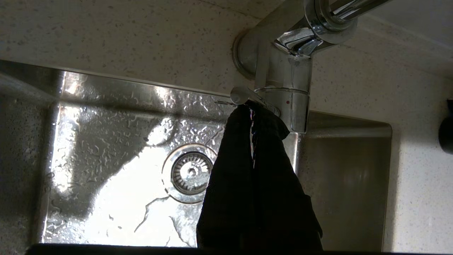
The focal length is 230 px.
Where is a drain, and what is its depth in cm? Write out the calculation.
Location: (188, 165)
Opposite edges: (177, 200), (195, 143)
Size in pixels = √((195 - 177)² + (200 - 143)²) = 60 px
Actual size ≈ 10.7 cm
Distance from the camera = focal length × actual size / size in pixels = 230 × 10.7 / 60 = 41.0 cm
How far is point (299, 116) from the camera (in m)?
0.172
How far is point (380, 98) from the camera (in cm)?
30.1
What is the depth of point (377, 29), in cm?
25.6
